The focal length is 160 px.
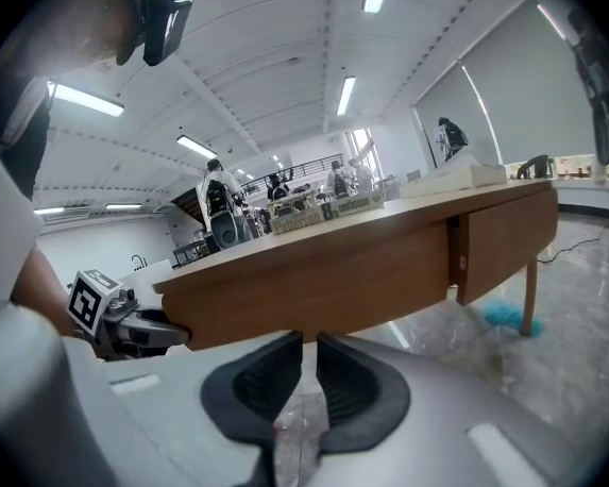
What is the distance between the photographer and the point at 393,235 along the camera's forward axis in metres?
0.129

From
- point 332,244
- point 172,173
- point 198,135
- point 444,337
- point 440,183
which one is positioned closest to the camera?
point 332,244

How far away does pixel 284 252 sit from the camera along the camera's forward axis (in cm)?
13.1

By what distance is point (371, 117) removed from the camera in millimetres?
3762

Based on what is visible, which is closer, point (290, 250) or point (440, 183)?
point (290, 250)

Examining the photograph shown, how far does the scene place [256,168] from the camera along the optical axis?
4.677 metres

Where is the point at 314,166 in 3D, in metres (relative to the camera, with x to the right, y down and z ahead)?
(0.287, -2.371, 4.683)

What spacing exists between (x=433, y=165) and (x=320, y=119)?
3.010m

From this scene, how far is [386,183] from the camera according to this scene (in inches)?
178.37

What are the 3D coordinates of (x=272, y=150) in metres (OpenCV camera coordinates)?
(-0.889, -2.597, 4.115)

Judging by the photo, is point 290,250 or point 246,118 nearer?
point 290,250

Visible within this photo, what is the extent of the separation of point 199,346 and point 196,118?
3706mm

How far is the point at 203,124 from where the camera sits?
2489 millimetres

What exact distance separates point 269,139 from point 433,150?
414.7cm

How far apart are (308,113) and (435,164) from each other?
3.218 m

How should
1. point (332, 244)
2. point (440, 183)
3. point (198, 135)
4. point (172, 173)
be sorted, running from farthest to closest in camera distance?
1. point (172, 173)
2. point (198, 135)
3. point (440, 183)
4. point (332, 244)

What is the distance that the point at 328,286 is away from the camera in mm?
142

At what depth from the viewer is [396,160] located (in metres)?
3.966

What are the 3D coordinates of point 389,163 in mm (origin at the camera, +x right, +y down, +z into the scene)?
(2588, -2493, 4324)

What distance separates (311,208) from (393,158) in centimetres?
515.2

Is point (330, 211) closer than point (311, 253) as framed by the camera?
No

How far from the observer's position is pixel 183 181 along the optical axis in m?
4.254

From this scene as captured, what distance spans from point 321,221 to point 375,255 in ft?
0.689
